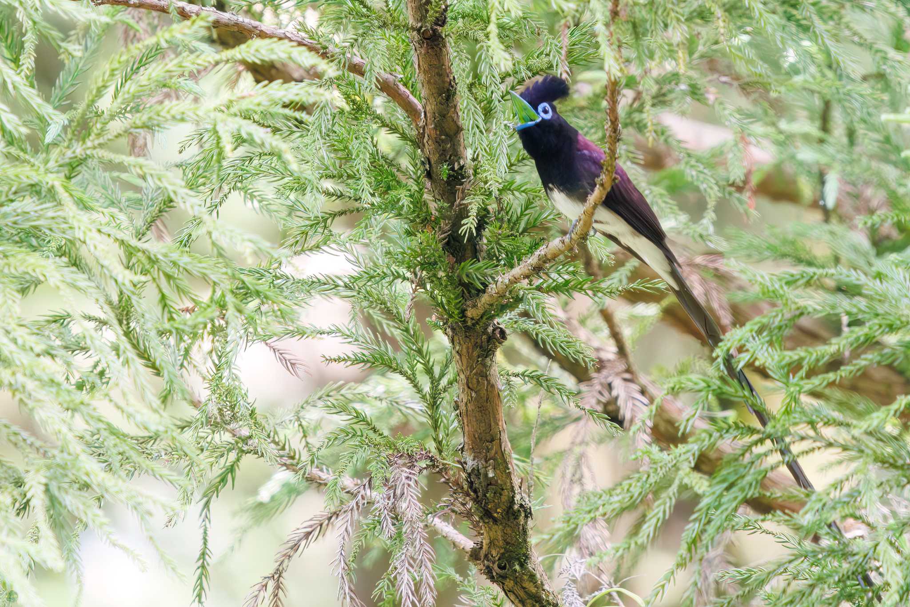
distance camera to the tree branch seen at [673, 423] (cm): 85.1
